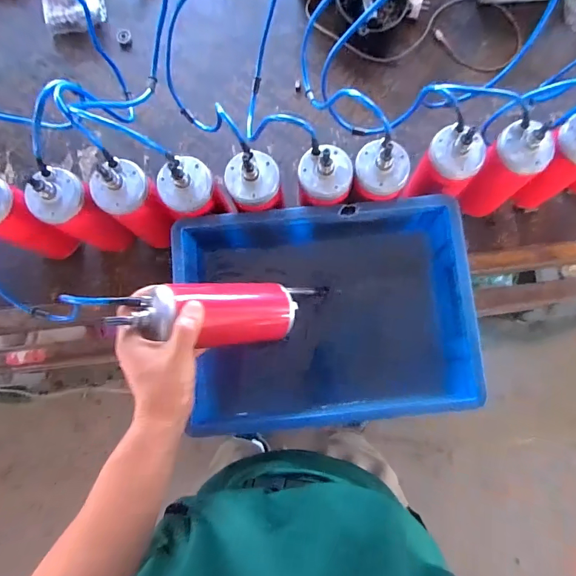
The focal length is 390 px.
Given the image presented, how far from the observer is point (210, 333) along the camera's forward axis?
1.489ft

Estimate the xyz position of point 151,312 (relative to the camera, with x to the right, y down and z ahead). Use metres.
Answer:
(-0.146, 0.028, 0.426)

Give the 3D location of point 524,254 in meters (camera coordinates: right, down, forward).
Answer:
(0.415, -0.058, 0.655)

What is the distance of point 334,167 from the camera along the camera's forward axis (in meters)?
0.52

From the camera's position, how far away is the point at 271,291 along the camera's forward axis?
504 mm

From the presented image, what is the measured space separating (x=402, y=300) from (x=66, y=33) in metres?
0.78

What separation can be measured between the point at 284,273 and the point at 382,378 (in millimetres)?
231

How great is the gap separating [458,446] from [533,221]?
35.08 inches

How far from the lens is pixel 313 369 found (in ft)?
1.99

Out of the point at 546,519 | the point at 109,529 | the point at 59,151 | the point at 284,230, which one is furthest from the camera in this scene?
the point at 546,519

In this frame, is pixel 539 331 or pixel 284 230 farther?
pixel 539 331

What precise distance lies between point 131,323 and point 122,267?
0.33 m

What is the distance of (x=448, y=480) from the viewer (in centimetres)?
123.6

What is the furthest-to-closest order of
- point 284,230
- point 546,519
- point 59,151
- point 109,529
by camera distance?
point 546,519 → point 59,151 → point 284,230 → point 109,529

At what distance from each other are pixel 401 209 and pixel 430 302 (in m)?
0.15

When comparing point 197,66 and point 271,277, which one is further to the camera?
point 197,66

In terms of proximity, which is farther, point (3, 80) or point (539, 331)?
point (539, 331)

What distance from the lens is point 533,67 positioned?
721mm

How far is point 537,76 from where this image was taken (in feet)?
2.34

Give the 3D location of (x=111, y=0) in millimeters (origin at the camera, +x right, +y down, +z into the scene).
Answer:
(-329, -538, 792)

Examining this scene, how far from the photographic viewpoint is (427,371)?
23.08 inches

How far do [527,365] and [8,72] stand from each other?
1556 millimetres

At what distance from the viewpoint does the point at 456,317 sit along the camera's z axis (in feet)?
1.71
